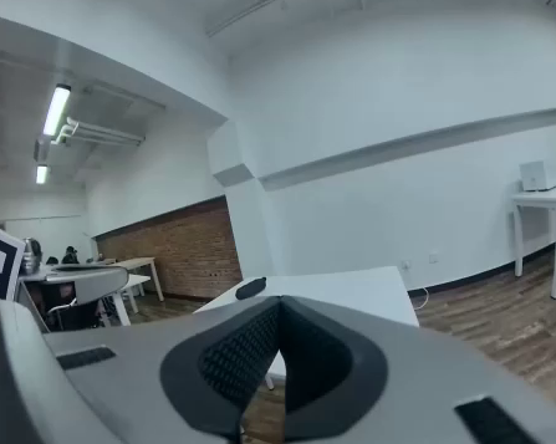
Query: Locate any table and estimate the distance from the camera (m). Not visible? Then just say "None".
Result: (353, 286), 0.67 meters
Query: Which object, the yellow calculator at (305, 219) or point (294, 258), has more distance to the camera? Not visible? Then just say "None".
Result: None
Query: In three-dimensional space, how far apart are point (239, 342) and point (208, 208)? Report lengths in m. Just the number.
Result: 2.18
